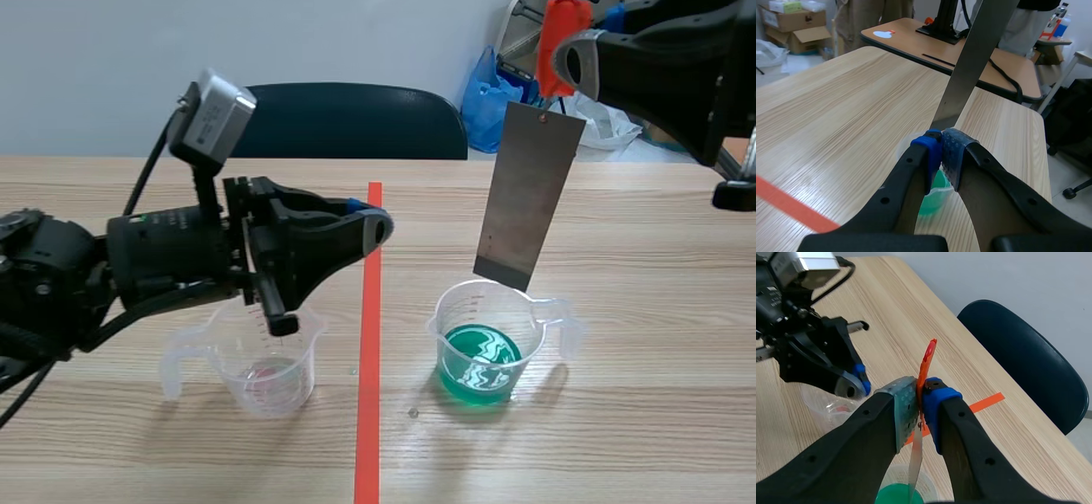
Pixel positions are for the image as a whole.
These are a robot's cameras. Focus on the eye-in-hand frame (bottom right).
[request] Give your best guess for how wide the dark blue chair @ (1024, 363) is.
[reply] 4.9 inches.
[request] In the real world, how long is the dark blue chair @ (1024, 363)?
[reply] 16.0 inches.
[request] In this picture, how far from the camera is the dark blue chair @ (1024, 363)?
[reply] 23.7 inches.
